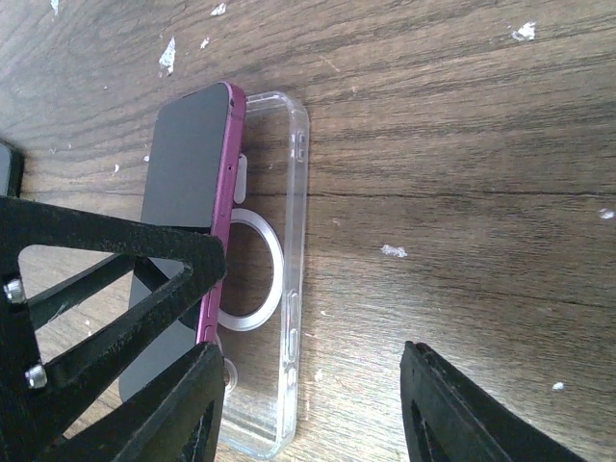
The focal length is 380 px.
Let me know whether the surface at (85, 38) is farther from the camera than 14cm. Reply YES or NO.
YES.

How much farther from the camera is the surface at (444, 116) than the surface at (57, 375)? A rough figure will do.
Approx. 3cm.

If I'm looking through this camera, how far away is the surface at (538, 170)? A rough figure will do.
Approx. 11cm.

Give an estimate of the distance between the surface at (286, 346) and the surface at (444, 116). A rough figure will do.
Approx. 10cm.

